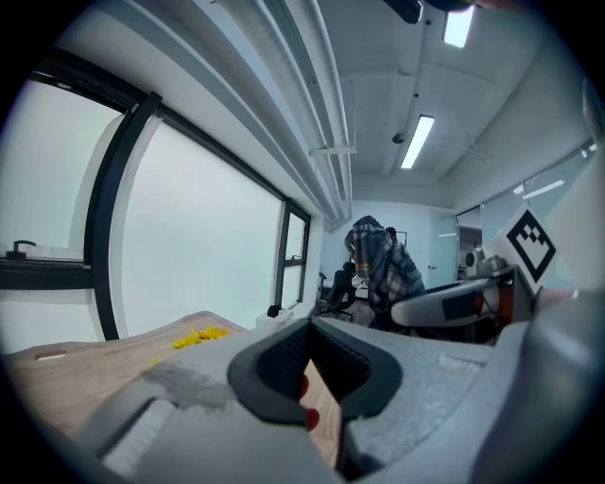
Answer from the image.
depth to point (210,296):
92 cm
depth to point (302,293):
256 cm
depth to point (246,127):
67 cm
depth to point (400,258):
14 cm
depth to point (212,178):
86 cm
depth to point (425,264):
254 cm
